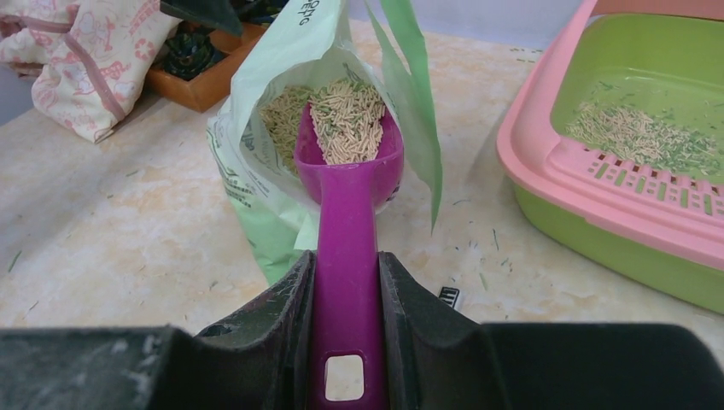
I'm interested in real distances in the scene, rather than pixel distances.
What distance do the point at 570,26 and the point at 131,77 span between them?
1.776ft

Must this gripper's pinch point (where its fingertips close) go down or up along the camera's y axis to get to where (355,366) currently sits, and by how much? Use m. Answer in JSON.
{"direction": "down", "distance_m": 0.024}

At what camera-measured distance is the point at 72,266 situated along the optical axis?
382mm

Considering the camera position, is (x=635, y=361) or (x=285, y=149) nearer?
(x=635, y=361)

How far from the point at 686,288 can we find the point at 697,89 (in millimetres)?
321

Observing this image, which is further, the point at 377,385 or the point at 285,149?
the point at 285,149

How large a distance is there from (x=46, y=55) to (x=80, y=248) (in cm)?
34.5

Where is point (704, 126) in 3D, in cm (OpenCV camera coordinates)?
(39.4, -9.3, 42.0)

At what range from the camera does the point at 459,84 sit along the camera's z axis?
524mm

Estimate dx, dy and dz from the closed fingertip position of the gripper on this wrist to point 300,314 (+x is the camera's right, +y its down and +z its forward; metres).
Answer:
(-0.011, 0.006, -0.057)

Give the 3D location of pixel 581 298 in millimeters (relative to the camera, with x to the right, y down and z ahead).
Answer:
(186, 77, 310)

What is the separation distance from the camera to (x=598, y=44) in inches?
18.29

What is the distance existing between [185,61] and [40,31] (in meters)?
0.212

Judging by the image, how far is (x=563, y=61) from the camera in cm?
32.8

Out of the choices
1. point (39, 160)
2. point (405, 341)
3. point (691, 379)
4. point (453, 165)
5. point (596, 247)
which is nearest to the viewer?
point (691, 379)

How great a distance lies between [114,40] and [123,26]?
0.024m

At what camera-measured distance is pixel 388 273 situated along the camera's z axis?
0.380 ft

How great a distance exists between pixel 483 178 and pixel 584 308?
0.164 meters

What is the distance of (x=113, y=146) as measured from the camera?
50.9cm

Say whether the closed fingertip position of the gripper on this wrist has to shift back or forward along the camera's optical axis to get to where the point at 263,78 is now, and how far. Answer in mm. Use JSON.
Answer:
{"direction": "forward", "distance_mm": 59}

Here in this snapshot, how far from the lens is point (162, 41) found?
517 mm

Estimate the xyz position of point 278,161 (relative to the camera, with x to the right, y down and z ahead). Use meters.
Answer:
(-0.053, -0.029, 0.233)

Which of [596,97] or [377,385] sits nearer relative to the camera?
[377,385]

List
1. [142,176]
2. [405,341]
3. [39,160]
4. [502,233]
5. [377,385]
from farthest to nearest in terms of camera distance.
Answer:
[39,160]
[142,176]
[502,233]
[377,385]
[405,341]

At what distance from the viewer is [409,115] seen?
0.779 ft

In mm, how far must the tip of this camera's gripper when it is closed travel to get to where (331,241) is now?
16

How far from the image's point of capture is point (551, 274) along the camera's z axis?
32.7 centimetres
